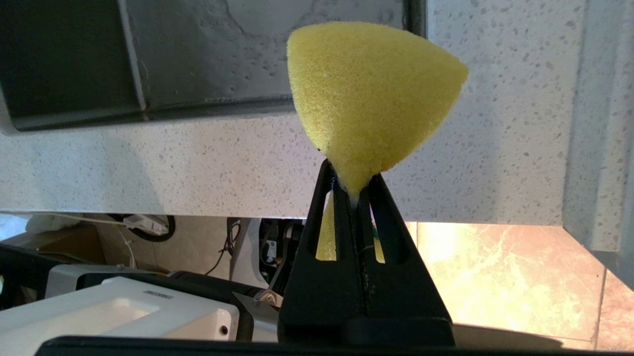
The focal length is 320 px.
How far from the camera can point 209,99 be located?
56.1cm

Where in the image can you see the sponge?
(366, 94)

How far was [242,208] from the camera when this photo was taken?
0.340 metres

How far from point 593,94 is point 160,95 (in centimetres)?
61.4

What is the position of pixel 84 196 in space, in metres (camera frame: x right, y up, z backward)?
(-0.291, -0.021, -0.394)

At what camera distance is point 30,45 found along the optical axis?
1.437 ft

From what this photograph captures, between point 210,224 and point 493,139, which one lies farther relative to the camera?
point 210,224

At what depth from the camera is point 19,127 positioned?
42.3cm

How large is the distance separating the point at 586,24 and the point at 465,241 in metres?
1.093

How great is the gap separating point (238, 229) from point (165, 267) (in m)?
0.627

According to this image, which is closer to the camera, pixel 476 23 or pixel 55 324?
pixel 476 23

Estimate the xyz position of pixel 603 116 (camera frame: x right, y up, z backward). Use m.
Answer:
(0.187, 0.041, -0.206)

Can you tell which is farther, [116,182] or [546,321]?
[546,321]

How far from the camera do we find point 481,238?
1.178 meters

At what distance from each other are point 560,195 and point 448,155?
0.302 feet

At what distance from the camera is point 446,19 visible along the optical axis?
24.6 cm

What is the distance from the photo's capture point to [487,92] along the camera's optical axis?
0.827ft

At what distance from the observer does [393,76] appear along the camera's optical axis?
0.103m
